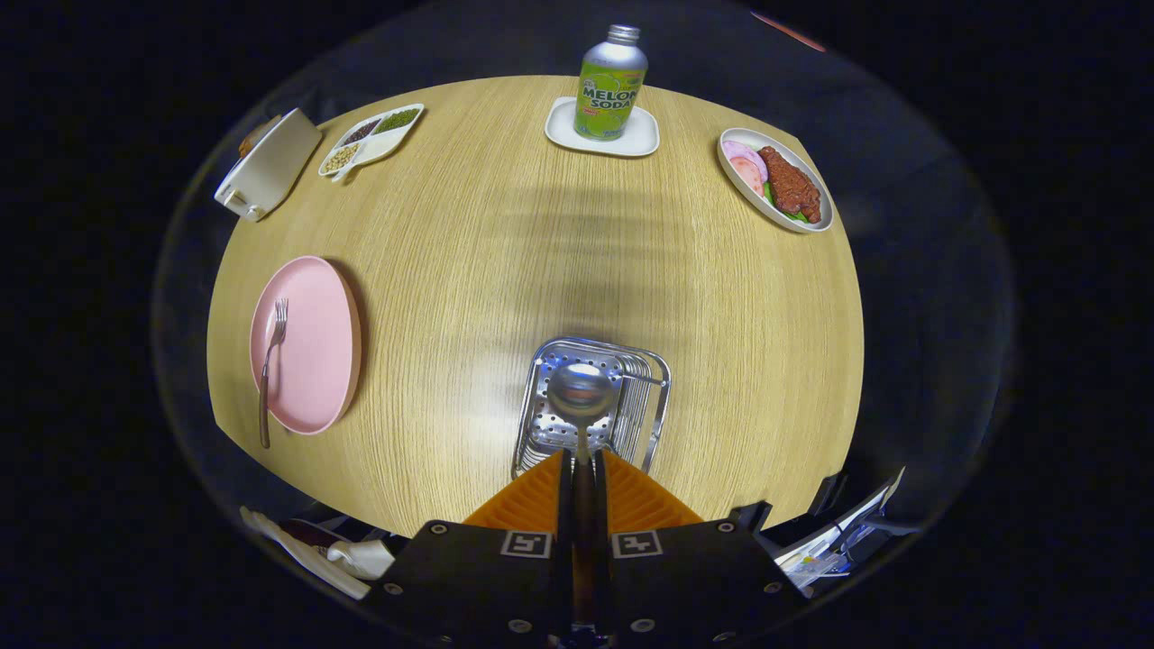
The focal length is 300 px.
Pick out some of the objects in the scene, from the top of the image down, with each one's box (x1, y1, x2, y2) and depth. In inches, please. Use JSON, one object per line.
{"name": "white square plate", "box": [545, 96, 660, 157], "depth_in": 10.4}
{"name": "brown meat patty", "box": [758, 146, 820, 224], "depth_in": 9.9}

